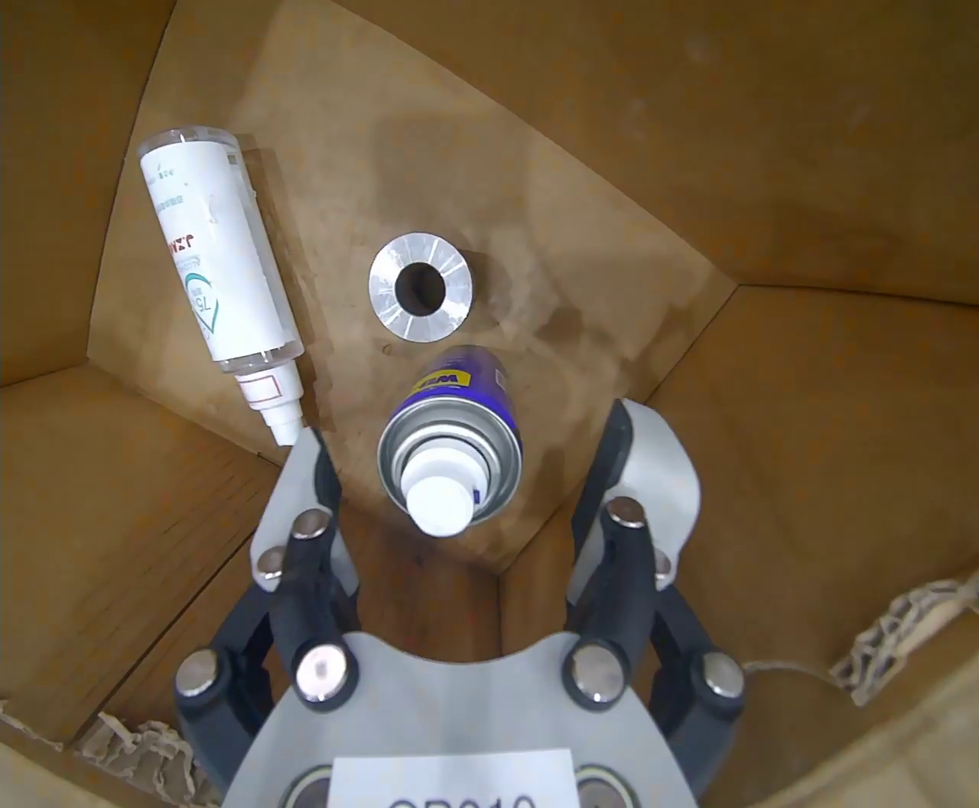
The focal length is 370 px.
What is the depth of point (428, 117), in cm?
16.1
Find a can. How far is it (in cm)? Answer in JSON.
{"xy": [450, 450], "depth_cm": 10.2}
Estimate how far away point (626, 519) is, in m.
0.078
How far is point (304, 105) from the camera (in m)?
0.161
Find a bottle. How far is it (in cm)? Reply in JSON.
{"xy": [195, 175], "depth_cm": 13.9}
